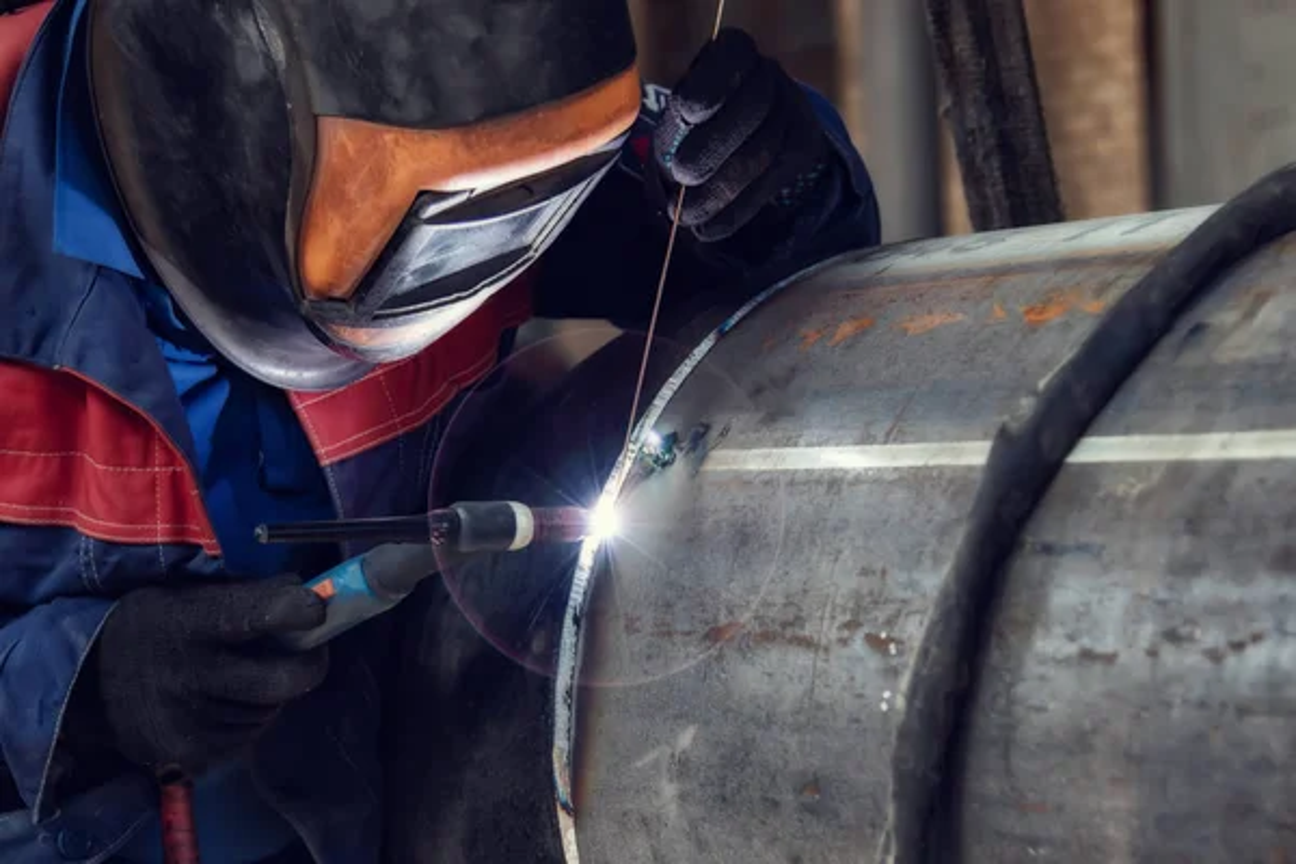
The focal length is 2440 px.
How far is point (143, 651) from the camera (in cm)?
145.7
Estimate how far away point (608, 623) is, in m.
1.367
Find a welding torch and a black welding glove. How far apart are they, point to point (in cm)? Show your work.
Welding torch: pixel (413, 554), depth ≈ 137.9 cm
Black welding glove: pixel (201, 668), depth ≈ 143.7 cm
Offset across the image ≈ 14.8 cm
Depth offset = 143.7 − 137.9 = 5.8 cm
Straight-line distance = √(offset across the image² + depth offset²) = √(14.8² + 5.8²) = 15.9 cm
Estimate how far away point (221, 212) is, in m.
1.472
